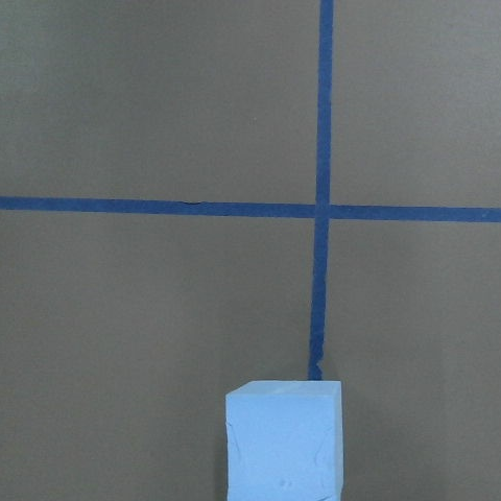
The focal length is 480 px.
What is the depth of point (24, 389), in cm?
32.9
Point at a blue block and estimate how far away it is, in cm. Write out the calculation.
Position in the image: (284, 423)
Opposite edges: (228, 440), (341, 440)
Size in the image = 341 - 228 = 113 px
True size ≈ 5.9 cm
Depth = focal length · true size / size in the image = 480 · 5.9 / 113 = 25.1 cm
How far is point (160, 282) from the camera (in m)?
0.330
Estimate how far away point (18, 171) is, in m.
0.353
